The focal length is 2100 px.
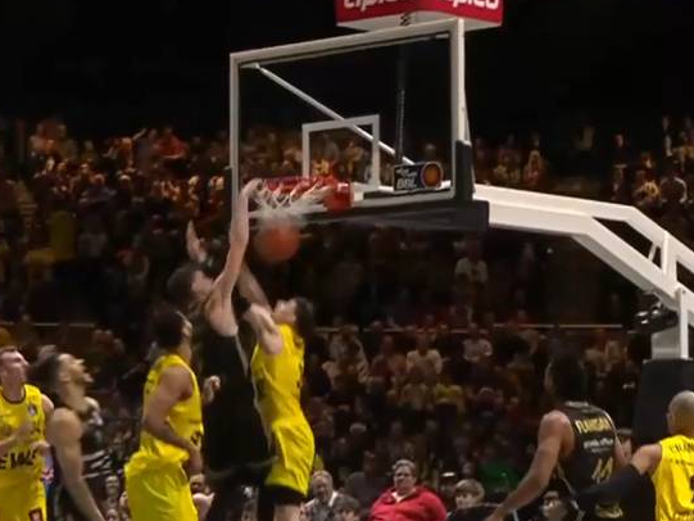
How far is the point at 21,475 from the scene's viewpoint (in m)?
14.6

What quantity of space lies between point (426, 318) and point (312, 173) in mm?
10261

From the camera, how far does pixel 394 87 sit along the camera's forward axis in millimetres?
15272

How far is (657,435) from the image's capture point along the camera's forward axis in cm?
1440

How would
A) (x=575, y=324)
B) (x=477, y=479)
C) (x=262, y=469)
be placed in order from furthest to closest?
(x=575, y=324) > (x=477, y=479) > (x=262, y=469)

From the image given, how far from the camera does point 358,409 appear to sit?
24.0 metres

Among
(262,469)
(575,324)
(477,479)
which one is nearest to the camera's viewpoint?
(262,469)

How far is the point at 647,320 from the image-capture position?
15361mm

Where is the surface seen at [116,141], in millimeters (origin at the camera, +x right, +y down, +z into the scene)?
(-3168, -1629, 28890)

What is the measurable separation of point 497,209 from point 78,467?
3.31m

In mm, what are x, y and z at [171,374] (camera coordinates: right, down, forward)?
(-1038, 671, 12435)

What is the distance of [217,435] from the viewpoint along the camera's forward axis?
11.6 m

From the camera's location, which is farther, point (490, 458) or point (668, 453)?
point (490, 458)

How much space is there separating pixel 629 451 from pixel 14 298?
13.6 m

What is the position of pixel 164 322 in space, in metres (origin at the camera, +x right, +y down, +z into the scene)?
(-1.07, 0.37, 12.36)

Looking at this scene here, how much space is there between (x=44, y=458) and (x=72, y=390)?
5.94 feet

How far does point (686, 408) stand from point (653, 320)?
11.6ft

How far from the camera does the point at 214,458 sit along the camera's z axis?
11.6 m

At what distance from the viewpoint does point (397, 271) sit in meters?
26.7

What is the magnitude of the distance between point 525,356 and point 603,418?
1265 centimetres

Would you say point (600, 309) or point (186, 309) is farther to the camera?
point (600, 309)

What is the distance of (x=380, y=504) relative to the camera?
18.8 m

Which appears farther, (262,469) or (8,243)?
(8,243)
